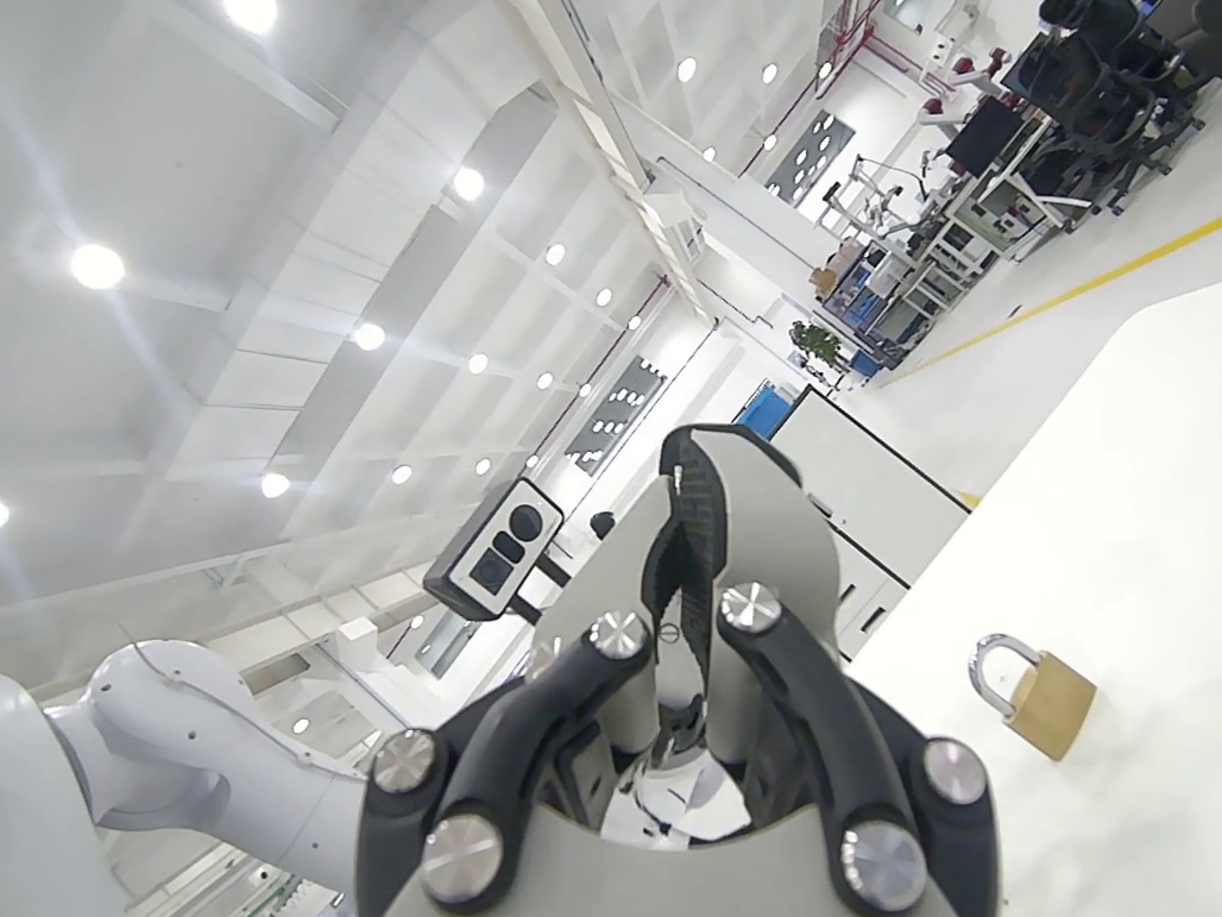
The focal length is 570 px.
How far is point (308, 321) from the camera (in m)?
3.261
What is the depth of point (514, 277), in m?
4.665
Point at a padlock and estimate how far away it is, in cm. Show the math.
Position in the image: (1052, 699)
Edge pixels: (1005, 721), (1054, 656)
Apparent size = sqrt((1054 - 1005)^2 + (721 - 656)^2) = 81 px
Actual size: about 4.3 cm
Distance from the camera = focal length * actual size / apparent size = 570 * 4.3 / 81 = 30.3 cm
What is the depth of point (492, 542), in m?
0.261
